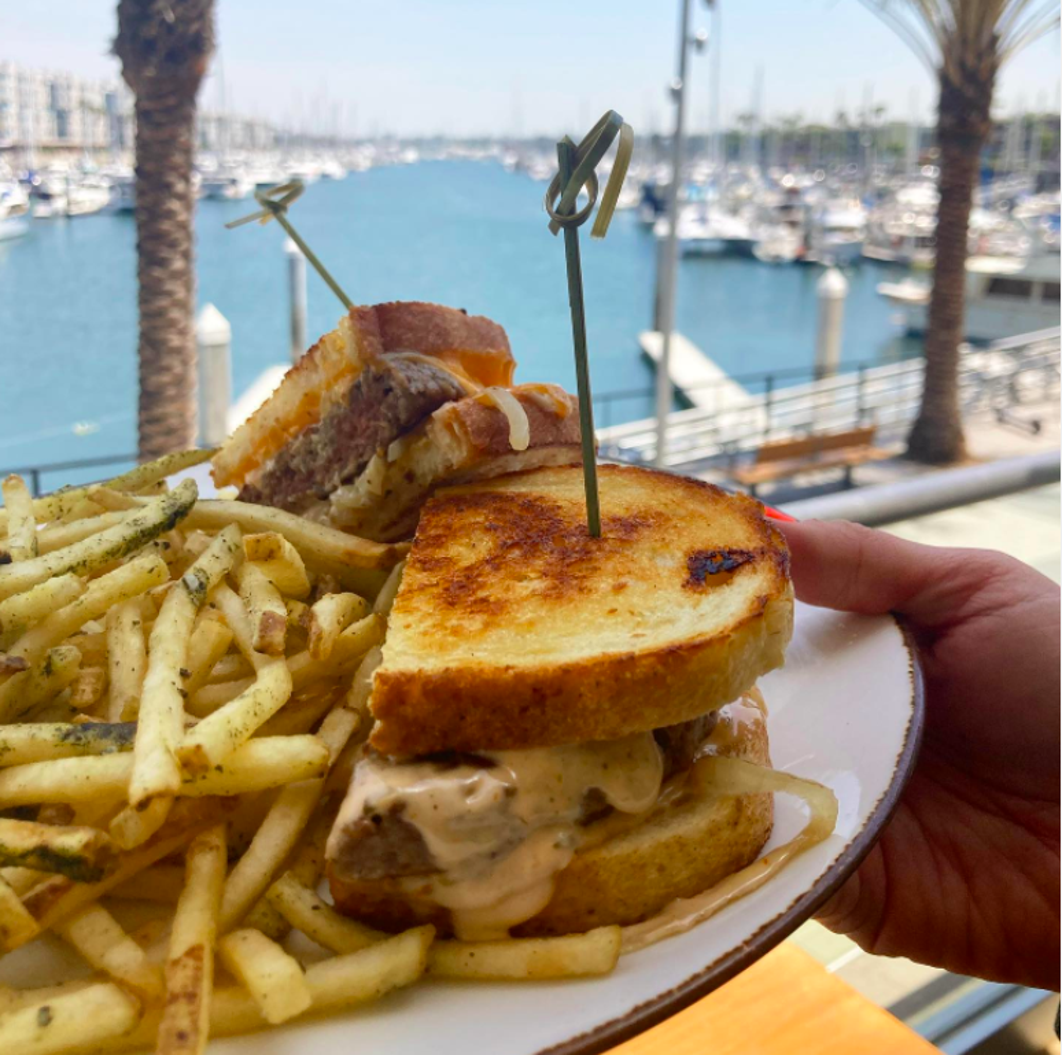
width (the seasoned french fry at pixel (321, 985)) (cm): 1.0
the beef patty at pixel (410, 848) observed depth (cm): 33.8
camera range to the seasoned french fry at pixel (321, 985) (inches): 12.9
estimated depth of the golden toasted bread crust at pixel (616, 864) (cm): 36.0
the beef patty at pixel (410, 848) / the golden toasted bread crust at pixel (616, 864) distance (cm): 5.3
